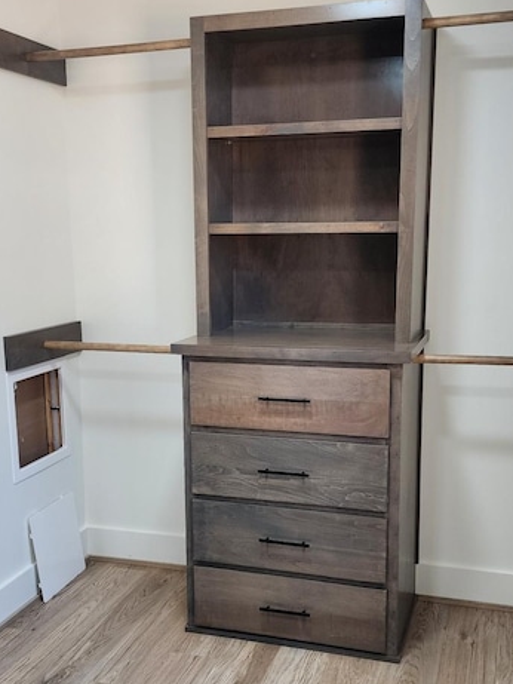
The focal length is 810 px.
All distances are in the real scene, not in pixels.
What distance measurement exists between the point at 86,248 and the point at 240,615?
154 centimetres

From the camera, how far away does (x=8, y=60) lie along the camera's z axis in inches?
110

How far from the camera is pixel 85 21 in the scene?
3128mm

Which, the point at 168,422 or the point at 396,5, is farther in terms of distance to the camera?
the point at 168,422

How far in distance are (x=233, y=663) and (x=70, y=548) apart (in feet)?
3.11

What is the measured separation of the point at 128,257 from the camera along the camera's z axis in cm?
319

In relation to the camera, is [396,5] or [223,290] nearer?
[396,5]

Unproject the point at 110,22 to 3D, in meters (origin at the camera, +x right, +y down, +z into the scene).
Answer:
(-0.55, -1.19, 3.10)

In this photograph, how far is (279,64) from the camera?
2.91 m

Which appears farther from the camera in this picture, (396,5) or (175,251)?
(175,251)

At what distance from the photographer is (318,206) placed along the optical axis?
115 inches

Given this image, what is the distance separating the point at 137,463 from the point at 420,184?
158 centimetres

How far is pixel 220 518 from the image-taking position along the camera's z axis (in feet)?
8.69

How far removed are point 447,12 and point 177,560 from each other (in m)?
2.27

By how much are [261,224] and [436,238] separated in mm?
653

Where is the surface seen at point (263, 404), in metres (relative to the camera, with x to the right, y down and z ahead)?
(0.02, 0.20, 2.55)

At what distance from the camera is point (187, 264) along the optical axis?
3129 mm

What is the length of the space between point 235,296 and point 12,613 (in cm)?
142

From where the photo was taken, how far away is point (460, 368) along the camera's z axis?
288 cm

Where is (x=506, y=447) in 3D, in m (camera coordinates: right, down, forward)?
(0.88, 0.37, 2.87)

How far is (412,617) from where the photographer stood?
2856mm
